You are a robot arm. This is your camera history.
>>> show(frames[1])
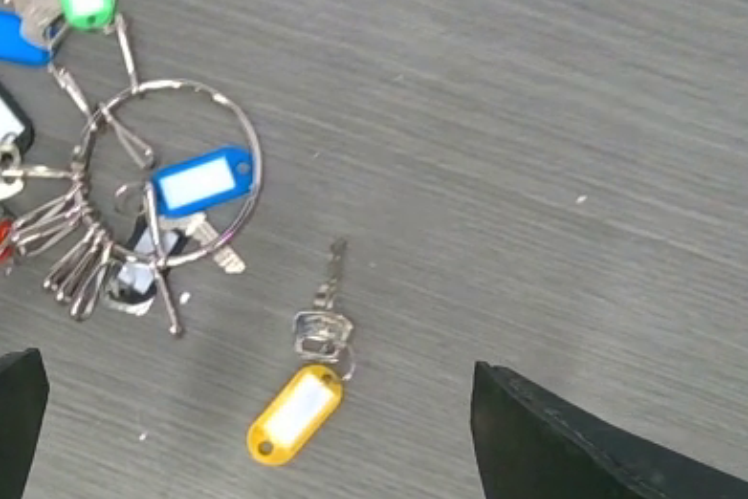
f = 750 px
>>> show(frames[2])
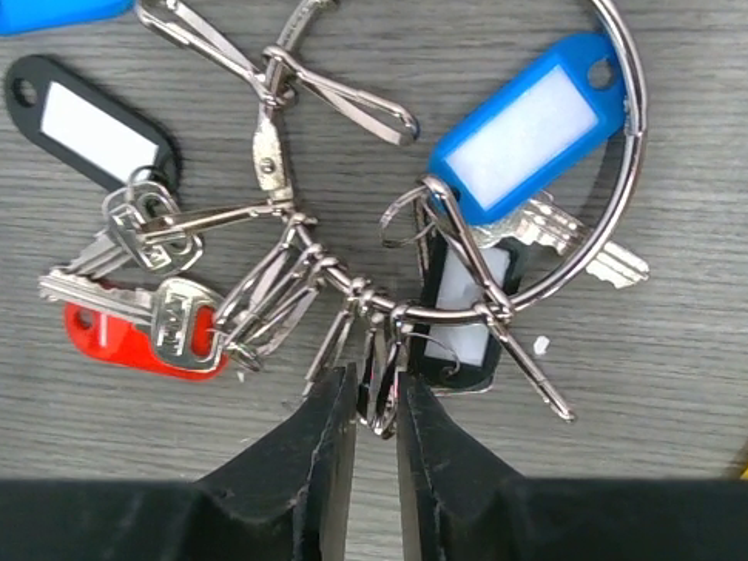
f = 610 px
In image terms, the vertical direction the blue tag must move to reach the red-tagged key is down.
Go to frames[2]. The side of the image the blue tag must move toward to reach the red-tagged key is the left.
